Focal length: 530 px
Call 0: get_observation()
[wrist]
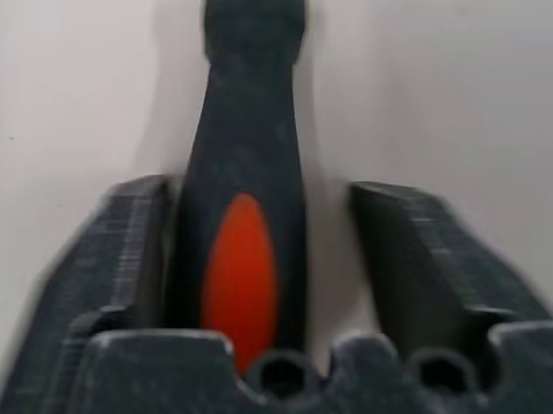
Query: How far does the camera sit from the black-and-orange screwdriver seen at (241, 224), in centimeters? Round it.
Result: about 9cm
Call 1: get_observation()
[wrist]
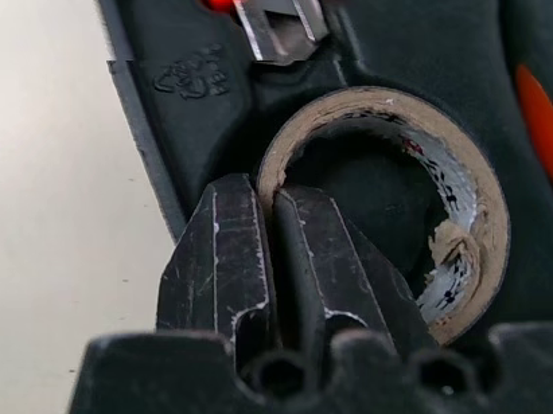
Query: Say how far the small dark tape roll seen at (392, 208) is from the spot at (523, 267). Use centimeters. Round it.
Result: about 3cm
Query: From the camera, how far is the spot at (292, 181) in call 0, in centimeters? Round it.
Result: about 10cm
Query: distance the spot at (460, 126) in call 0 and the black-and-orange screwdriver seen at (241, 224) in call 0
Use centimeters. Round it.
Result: about 5cm
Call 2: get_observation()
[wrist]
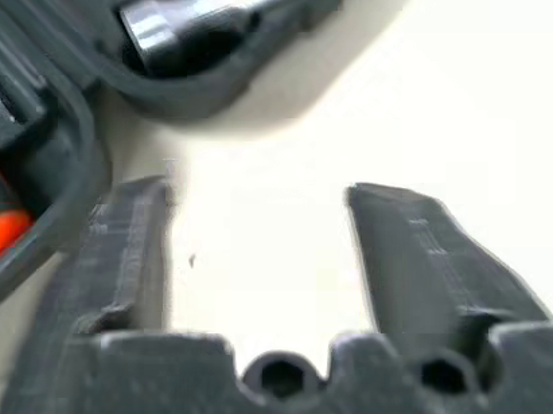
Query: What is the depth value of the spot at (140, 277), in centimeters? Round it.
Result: about 7cm
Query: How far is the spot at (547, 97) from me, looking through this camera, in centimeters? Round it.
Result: about 17cm
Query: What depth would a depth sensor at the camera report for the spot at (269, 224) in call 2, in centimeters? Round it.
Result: about 16cm
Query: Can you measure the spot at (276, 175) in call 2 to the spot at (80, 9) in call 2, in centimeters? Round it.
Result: about 8cm
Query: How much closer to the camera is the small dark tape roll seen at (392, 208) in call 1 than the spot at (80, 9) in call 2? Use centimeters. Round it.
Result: 5cm
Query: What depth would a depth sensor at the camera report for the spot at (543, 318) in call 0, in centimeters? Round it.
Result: about 7cm
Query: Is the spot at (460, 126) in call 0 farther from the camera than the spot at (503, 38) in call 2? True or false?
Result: false
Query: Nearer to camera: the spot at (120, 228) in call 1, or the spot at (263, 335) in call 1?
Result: the spot at (263, 335) in call 1
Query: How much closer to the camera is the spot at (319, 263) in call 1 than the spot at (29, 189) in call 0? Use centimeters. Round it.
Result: 3cm
